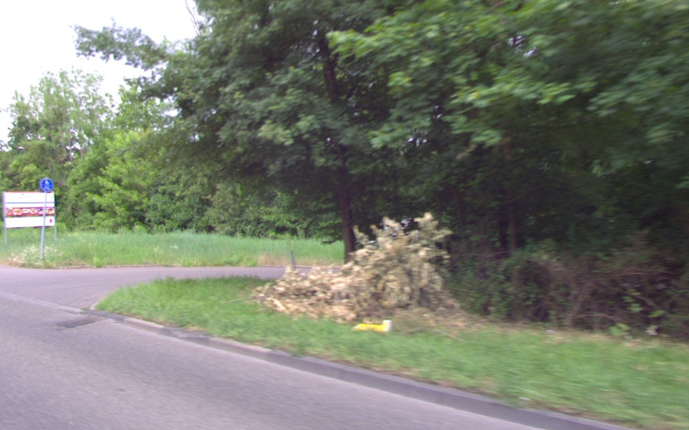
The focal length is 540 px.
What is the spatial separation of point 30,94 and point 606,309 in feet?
229

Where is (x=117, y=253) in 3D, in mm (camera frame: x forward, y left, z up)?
(19019, 8220, -1375)

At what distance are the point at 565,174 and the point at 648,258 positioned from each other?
1.67 metres

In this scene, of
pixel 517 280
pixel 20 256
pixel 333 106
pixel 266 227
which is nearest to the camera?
pixel 333 106

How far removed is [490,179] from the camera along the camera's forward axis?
9.12m

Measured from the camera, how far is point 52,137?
53.1 meters

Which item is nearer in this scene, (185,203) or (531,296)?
(531,296)

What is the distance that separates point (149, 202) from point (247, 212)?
11170 millimetres

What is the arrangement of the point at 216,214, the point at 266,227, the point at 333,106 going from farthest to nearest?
the point at 216,214
the point at 266,227
the point at 333,106

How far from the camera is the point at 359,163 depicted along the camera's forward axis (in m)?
9.77

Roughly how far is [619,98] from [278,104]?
4.33 m

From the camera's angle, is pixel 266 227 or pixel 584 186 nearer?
pixel 584 186

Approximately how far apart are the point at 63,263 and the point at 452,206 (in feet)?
42.4

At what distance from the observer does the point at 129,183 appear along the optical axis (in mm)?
39396

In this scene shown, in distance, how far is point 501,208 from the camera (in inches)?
356

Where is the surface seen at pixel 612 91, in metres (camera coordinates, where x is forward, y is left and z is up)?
(6.28, -2.98, 1.34)

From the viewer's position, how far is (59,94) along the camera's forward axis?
55686 millimetres

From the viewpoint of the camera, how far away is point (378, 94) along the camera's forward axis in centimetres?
1113

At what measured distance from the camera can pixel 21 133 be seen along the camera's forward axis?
181 feet

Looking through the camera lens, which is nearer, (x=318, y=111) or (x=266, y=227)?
(x=318, y=111)

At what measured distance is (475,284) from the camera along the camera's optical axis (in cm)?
942

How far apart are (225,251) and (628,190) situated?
1470 cm

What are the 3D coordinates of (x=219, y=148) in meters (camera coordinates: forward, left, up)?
(10.55, 2.48, 1.28)
